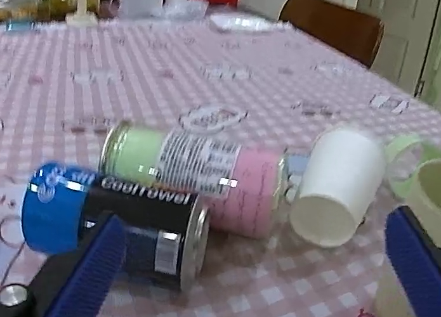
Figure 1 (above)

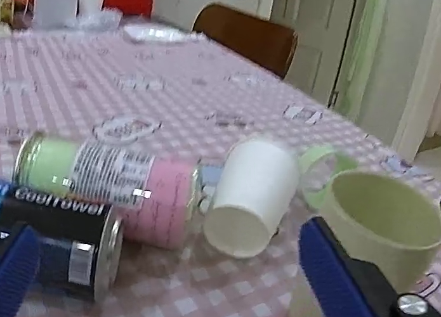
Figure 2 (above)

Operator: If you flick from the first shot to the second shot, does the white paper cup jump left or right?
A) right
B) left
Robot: B) left
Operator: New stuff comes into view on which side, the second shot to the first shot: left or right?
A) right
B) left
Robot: B) left
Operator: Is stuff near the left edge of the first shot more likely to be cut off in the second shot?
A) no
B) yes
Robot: B) yes
